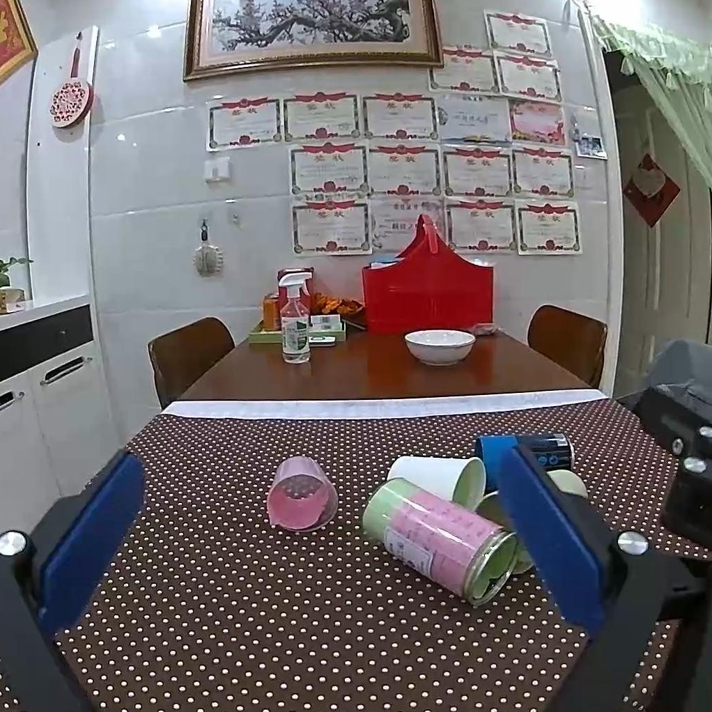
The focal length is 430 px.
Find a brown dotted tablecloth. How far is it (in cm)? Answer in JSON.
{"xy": [246, 631], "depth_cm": 27.5}
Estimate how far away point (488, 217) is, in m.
1.452
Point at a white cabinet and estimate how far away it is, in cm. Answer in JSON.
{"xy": [2, 393], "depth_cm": 104.5}
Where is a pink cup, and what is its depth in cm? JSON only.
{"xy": [302, 494], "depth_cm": 43.2}
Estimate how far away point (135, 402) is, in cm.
168.4
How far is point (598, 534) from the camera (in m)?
0.068
